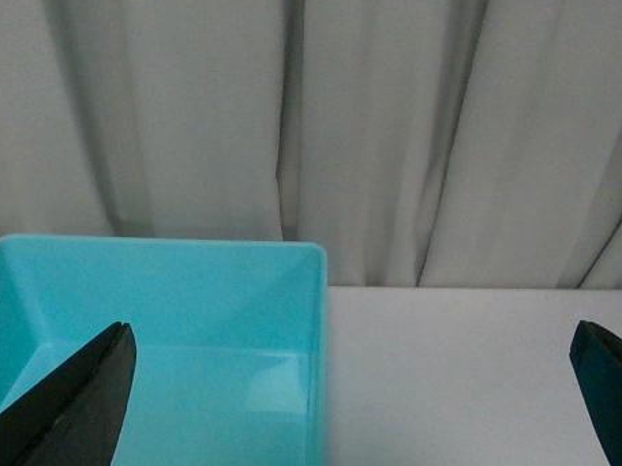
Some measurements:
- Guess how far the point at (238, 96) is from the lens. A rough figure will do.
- 15in
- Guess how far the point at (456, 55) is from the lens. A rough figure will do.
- 15in
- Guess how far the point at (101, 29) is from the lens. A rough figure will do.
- 15in
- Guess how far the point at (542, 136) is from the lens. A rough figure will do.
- 16in
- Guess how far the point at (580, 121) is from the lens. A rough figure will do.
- 16in
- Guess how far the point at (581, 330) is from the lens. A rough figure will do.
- 4in
